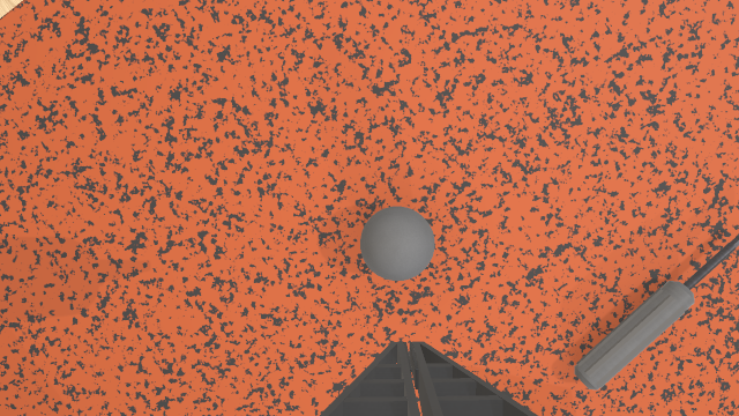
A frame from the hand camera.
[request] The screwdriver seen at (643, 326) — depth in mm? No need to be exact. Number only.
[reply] 279
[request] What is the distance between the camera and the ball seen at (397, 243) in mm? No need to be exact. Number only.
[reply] 252
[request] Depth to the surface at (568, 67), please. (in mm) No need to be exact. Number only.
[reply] 281
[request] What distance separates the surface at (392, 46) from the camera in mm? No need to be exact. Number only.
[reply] 280
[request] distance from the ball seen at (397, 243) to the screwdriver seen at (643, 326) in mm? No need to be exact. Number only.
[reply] 148
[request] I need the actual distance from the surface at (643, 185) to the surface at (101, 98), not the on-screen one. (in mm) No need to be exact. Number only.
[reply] 309
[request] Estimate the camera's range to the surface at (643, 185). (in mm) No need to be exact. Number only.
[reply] 288
